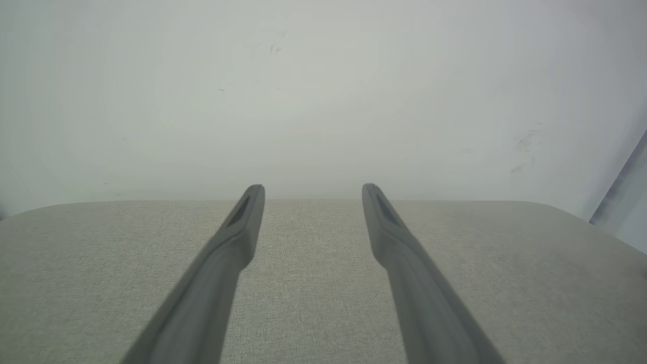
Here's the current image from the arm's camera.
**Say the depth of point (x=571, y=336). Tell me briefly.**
Estimated at 9.4 inches.

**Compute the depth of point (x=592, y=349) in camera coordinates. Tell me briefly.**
Close to 9.0 inches.

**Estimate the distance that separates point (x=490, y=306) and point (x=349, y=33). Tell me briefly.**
Approximately 20.7 inches.

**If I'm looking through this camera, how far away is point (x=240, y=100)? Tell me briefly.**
About 21.0 inches from the camera.

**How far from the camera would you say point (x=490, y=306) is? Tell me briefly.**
Close to 10.5 inches.

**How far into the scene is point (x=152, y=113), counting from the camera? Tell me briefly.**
20.3 inches, roughly.

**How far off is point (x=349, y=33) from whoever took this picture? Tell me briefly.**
Estimated at 20.5 inches.

